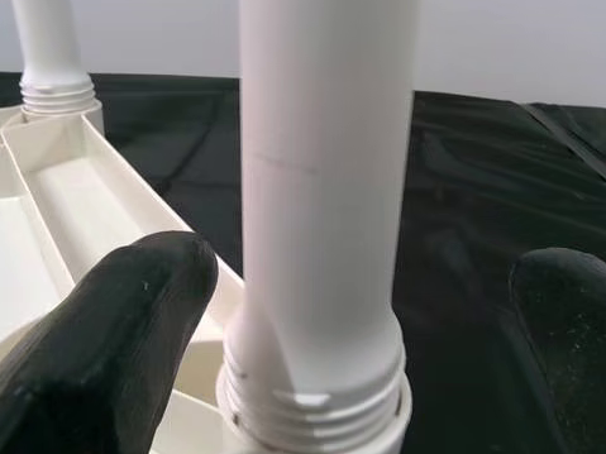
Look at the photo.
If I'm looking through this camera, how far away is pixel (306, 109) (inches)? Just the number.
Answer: 3.8
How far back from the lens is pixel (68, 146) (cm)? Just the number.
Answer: 39.3
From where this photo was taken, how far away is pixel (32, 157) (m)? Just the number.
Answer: 0.372
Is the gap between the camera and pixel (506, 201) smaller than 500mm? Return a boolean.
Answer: true
